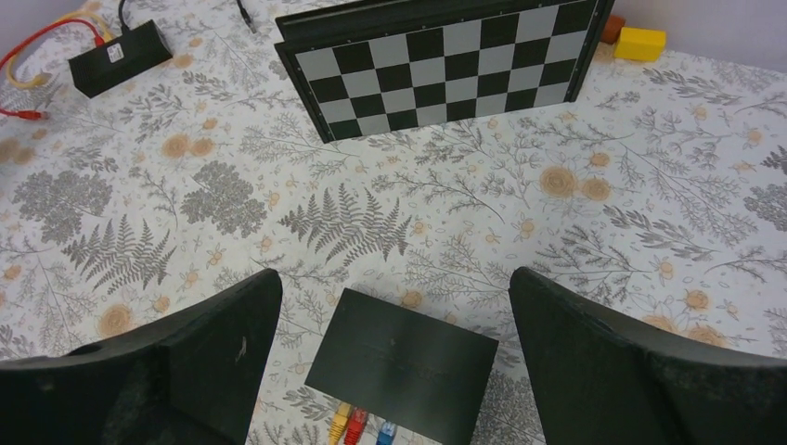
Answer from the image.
The estimated depth of the black TP-Link switch from the camera is 23 in.
The estimated depth of the yellow plug located at 342,412 from the camera is 15 in.
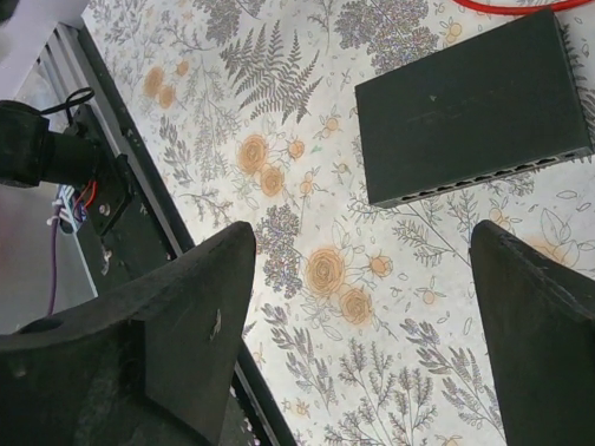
The estimated depth of the black TP-Link switch from the camera is 14 in.
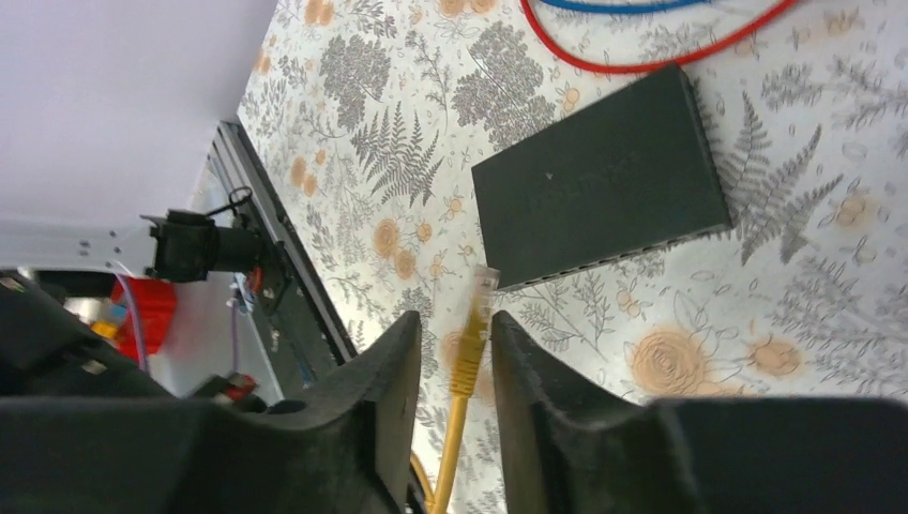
The estimated depth of the black TP-Link switch from the camera is 11 in.
